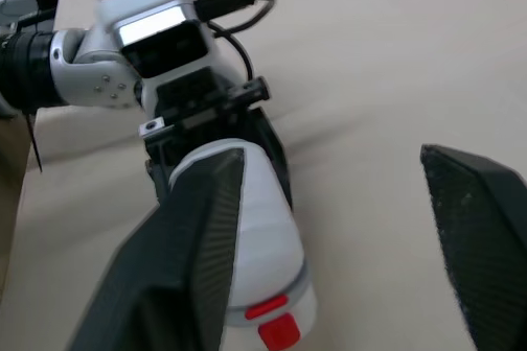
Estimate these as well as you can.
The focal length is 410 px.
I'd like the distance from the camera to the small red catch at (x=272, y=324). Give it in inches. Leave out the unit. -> 6.5
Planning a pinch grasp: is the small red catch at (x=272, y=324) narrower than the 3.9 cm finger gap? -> Yes.
